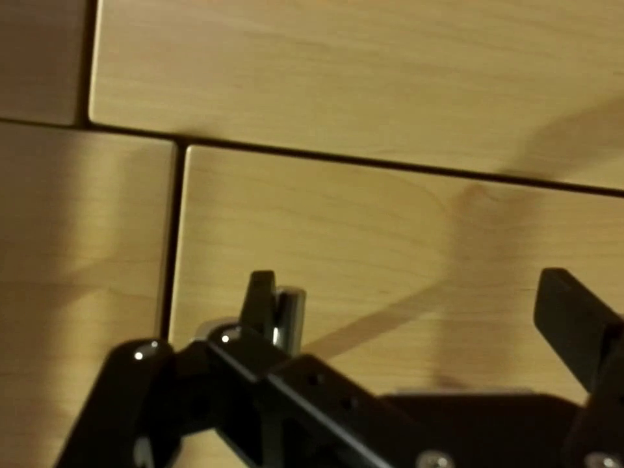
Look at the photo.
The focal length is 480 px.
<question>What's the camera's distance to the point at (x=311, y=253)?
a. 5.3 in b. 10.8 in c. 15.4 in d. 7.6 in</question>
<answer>d</answer>
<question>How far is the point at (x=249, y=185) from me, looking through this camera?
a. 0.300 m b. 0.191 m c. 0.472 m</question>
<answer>b</answer>
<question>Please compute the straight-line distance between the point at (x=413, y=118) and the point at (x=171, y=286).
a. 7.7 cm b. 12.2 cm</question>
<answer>b</answer>
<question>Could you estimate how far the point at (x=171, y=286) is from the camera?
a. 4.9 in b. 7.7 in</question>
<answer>b</answer>
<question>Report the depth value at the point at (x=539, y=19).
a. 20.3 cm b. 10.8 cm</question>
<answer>a</answer>
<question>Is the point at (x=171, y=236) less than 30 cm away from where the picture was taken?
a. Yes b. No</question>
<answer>a</answer>
